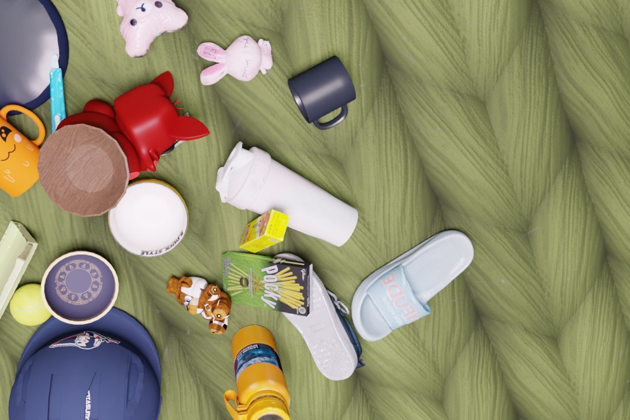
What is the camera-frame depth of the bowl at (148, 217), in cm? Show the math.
Opposite edges: (107, 217), (188, 217)
Actual size across the line of sight ~ 12.3 cm
Apparent size = 188 - 107 = 81 px
Focal length ~ 580 px
Distance = focal length * actual size / apparent size = 580 * 12.3 / 81 = 88.1 cm
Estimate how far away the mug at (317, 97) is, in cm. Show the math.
Opposite edges: (311, 67), (340, 122)
Actual size across the line of sight ~ 9.3 cm
Apparent size = sqrt((340 - 311)**2 + (122 - 67)**2) = 62 px
Distance = focal length * actual size / apparent size = 580 * 9.3 / 62 = 87.0 cm
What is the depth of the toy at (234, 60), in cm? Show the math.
Opposite edges: (197, 53), (270, 44)
Actual size across the line of sight ~ 10.8 cm
Apparent size = sqrt((270 - 197)**2 + (53 - 44)**2) = 74 px
Distance = focal length * actual size / apparent size = 580 * 10.8 / 74 = 84.6 cm
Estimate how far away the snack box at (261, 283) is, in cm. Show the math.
Opposite edges: (223, 275), (310, 290)
Actual size across the line of sight ~ 14.0 cm
Apparent size = sqrt((310 - 223)**2 + (290 - 275)**2) = 88 px
Distance = focal length * actual size / apparent size = 580 * 14.0 / 88 = 92.3 cm
